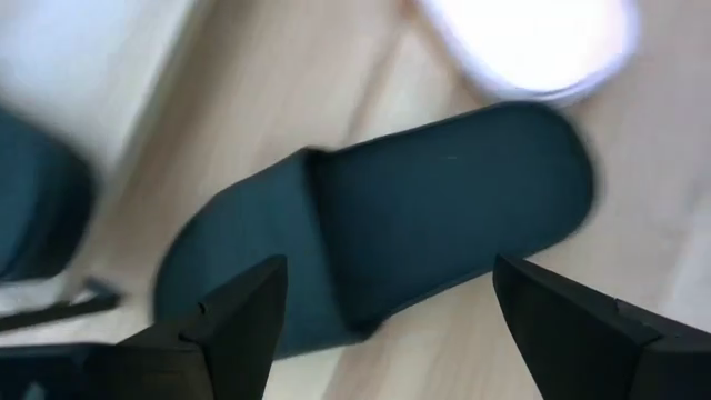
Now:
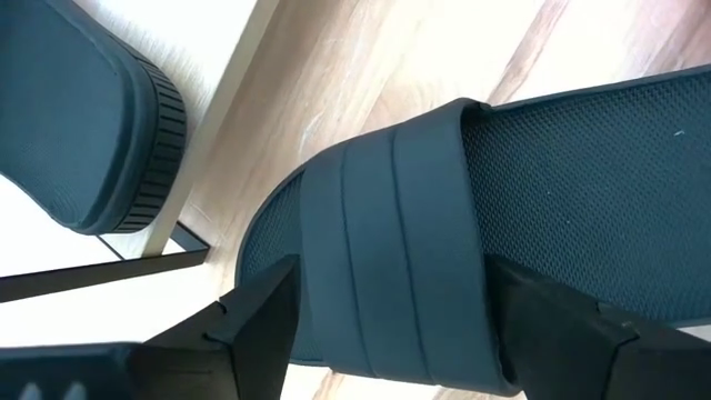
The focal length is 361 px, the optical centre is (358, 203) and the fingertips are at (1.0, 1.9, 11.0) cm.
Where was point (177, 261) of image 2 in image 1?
[88, 307]
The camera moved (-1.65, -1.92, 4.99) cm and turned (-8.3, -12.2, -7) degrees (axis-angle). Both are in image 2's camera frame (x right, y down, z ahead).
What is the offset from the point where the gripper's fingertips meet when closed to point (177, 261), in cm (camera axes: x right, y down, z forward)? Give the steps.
Match in image 1: (88, 307)
Lens distortion: small
Without the rotation = (88, 307) rotated by (8.3, 12.2, 7) degrees = (191, 219)
Shift in y = 219 - 261 = -42 px
Pixels from centre = 219 - 203 = 16 px
Depth = (focal length * move down - pixels from centre * move ahead) / shift = (361 * (-1.92) - 16 * 4.99) / (-42) = (-693.12 - 79.84) / (-42) = -772.96 / (-42) = 18.4 cm
Right of the camera = (x - centre x) * depth / focal length = (177 - 358) * 18.4 / 361 = -9.2 cm
Down from the camera = (y - centre y) * depth / focal length = (261 - 203) * 18.4 / 361 = 3.0 cm
From the fingertips = (right, down, depth) - fingertips = (-9.2, 3.0, 18.4) - (1.0, 1.9, 11.0) = (-10.2, 1.1, 7.4) cm
If I closed now, would that point be between the fingertips? no
